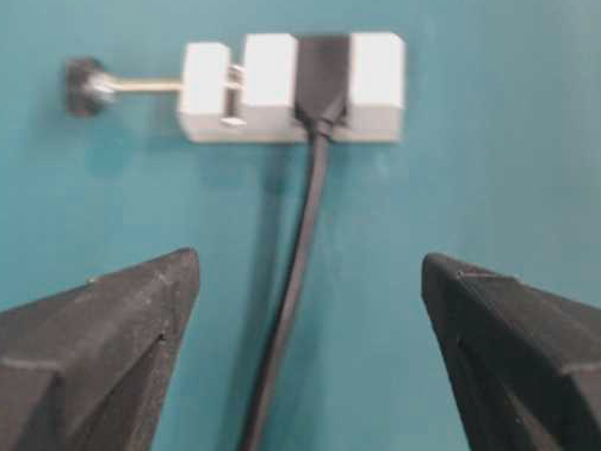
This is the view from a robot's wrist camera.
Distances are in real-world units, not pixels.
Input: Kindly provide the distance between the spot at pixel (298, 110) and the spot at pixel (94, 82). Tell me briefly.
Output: It comes to 6 centimetres.
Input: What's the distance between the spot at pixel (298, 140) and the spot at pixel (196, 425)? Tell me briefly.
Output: approx 9 centimetres
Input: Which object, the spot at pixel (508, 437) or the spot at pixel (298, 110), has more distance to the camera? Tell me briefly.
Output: Farther: the spot at pixel (298, 110)
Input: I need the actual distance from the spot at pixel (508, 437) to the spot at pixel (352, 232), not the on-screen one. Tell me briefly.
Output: Best guess: 11 centimetres.
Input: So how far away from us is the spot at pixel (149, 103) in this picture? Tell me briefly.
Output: Its depth is about 25 centimetres.
